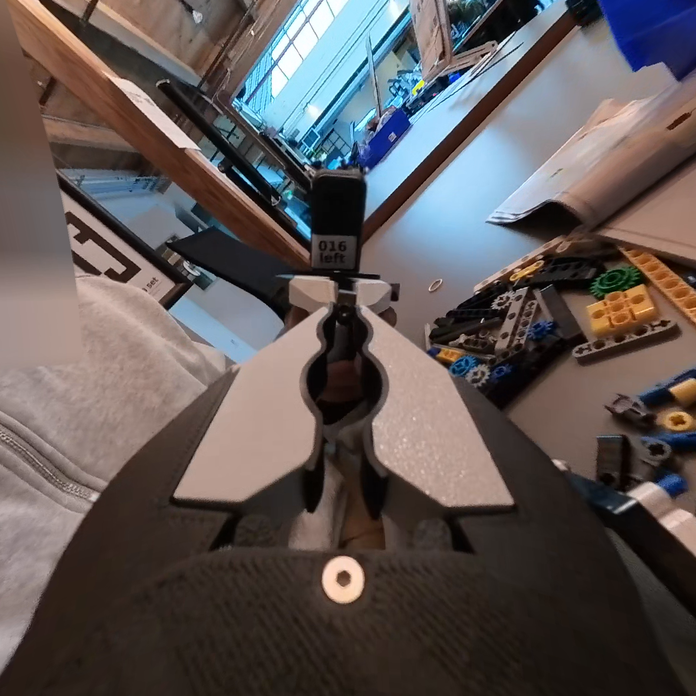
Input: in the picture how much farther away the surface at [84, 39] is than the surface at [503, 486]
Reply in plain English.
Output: How much farther the surface at [84, 39] is than the surface at [503, 486] from the camera: 290.9 centimeters.
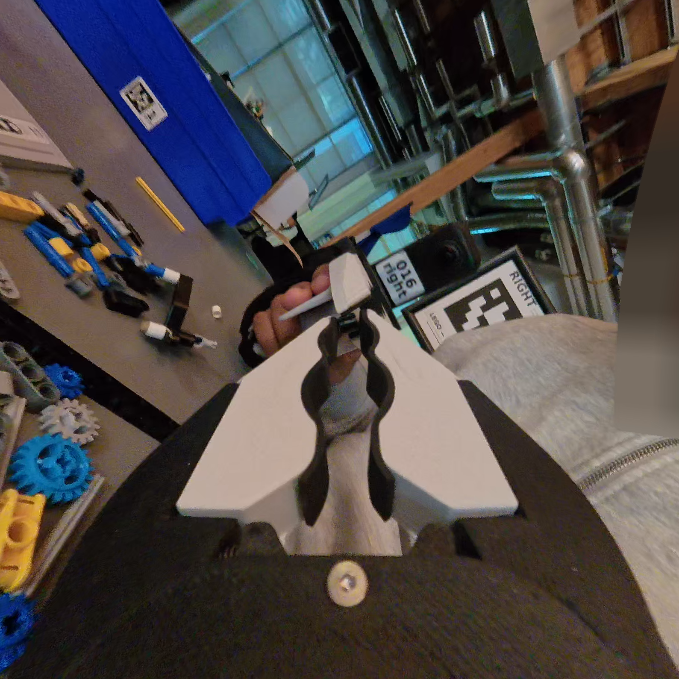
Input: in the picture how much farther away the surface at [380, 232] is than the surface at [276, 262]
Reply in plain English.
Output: How much farther the surface at [380, 232] is than the surface at [276, 262] from the camera: 48.9 centimeters.
